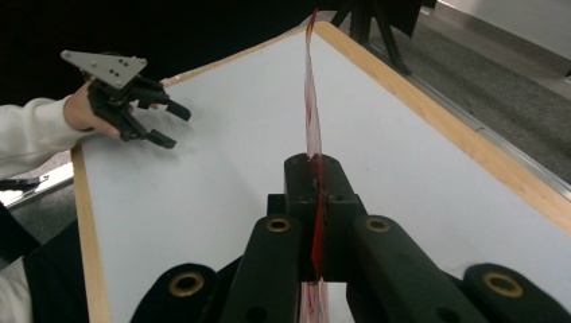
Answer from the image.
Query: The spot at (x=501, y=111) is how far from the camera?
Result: 1251 millimeters
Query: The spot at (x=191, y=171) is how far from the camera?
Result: 446 millimeters
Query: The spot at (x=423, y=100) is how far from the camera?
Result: 501 millimeters
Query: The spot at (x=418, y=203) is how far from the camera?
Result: 382 millimeters
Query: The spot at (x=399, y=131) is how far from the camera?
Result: 451 millimeters
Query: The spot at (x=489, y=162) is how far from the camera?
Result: 421 millimeters
